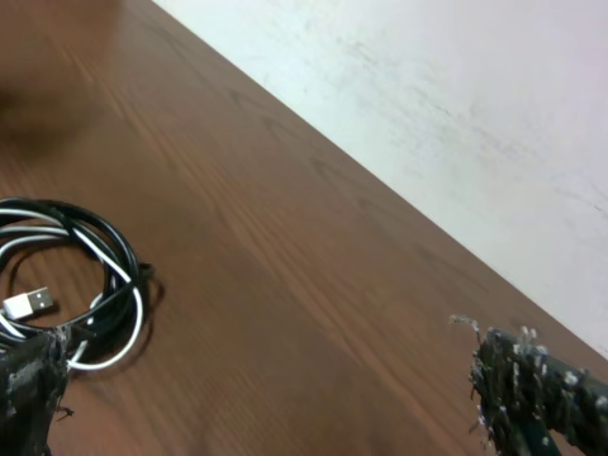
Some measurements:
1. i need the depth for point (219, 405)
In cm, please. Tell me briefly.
Seen from the camera, point (219, 405) lies at a depth of 26.1 cm.
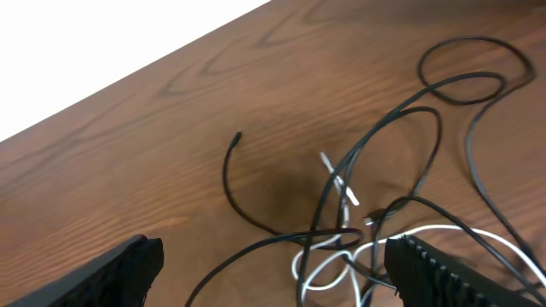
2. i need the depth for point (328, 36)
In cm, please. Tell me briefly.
Seen from the camera, point (328, 36) lies at a depth of 46.0 cm.
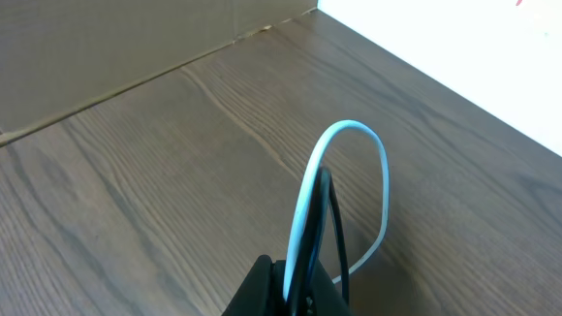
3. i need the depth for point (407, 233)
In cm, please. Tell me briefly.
Seen from the camera, point (407, 233) lies at a depth of 38.8 cm.
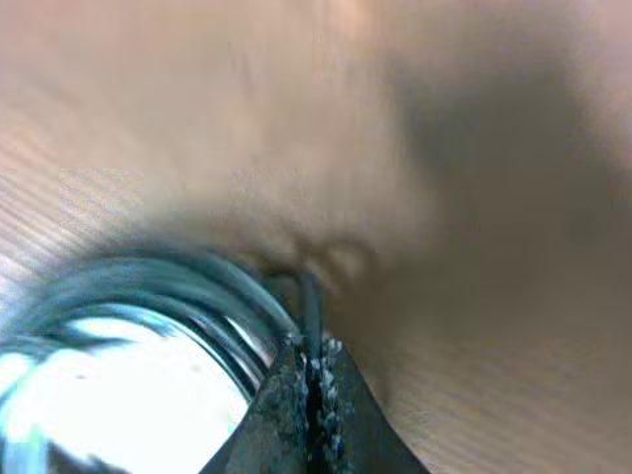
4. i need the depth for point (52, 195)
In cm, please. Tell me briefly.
Seen from the camera, point (52, 195) lies at a depth of 15.8 cm.
